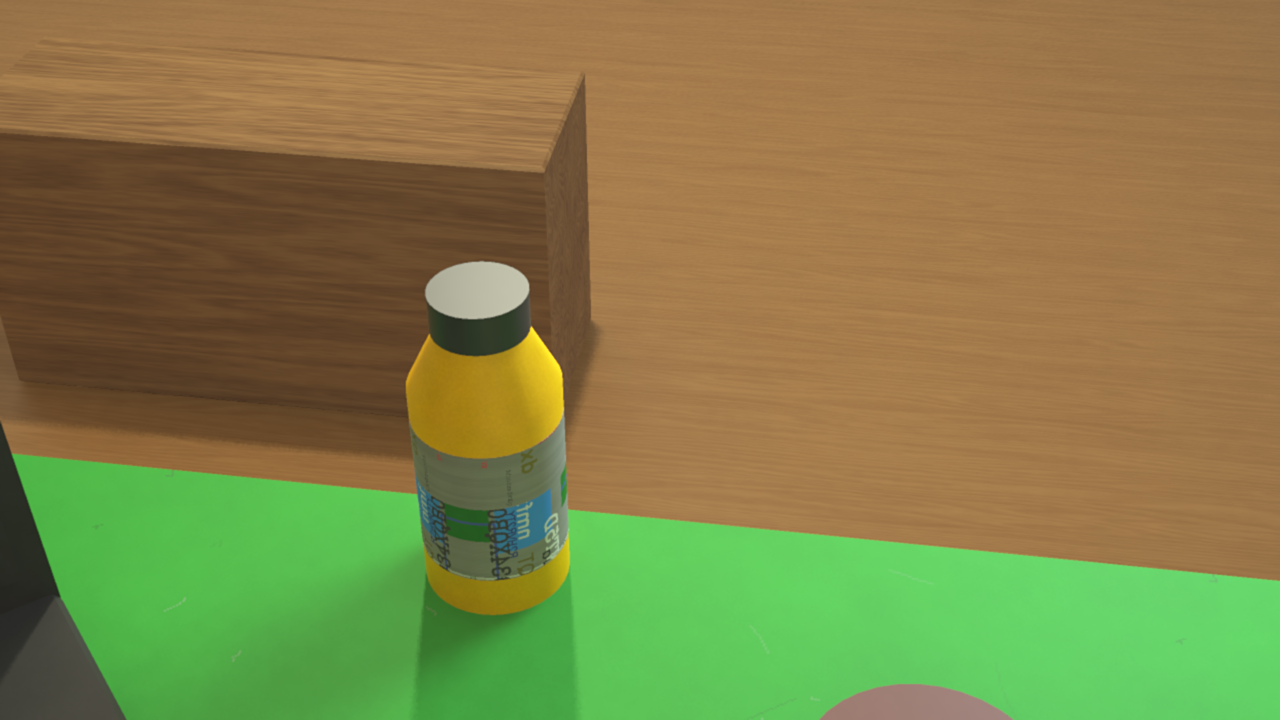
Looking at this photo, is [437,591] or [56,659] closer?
[56,659]

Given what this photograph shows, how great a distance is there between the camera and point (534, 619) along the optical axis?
0.50 m

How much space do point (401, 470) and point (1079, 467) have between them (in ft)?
2.76

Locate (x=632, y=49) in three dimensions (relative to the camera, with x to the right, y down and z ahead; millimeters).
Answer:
(-14, -580, 2937)

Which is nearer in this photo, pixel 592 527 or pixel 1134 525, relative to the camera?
pixel 592 527

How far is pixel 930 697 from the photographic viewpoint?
1.461 ft

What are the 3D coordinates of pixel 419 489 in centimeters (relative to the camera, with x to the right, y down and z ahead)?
(-6.8, 4.0, 48.6)

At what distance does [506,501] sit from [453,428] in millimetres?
31

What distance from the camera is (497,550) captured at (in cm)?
48.3

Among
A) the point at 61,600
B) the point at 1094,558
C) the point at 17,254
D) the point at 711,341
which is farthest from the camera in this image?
the point at 711,341

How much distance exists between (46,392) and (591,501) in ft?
2.50

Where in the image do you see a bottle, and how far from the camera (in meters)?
(488,444), 0.458 meters

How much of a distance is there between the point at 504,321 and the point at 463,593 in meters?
0.10

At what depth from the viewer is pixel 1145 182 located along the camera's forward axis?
2528 mm

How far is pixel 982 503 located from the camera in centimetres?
189.9

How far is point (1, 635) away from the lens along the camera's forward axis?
0.48m

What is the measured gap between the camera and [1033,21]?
119.44 inches

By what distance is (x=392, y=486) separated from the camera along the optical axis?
6.323ft
